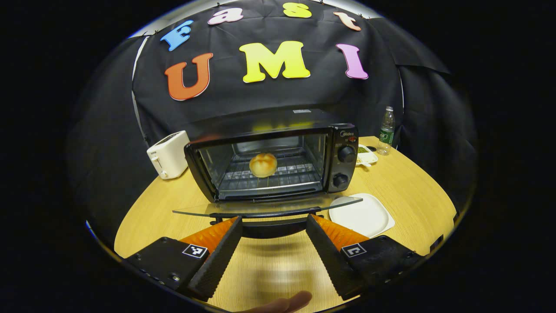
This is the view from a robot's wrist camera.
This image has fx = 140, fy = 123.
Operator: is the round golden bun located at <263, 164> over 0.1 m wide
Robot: no
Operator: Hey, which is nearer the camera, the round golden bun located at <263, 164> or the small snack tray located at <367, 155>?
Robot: I'd say the round golden bun.
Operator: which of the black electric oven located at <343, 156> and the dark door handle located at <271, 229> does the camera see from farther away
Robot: My answer is the black electric oven.
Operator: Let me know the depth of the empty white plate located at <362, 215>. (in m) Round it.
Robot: Maybe 0.23 m.
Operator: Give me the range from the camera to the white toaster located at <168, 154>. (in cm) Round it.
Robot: The depth is 39 cm.
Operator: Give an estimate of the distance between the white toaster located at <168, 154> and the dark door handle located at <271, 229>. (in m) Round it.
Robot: I'd say 0.47 m.
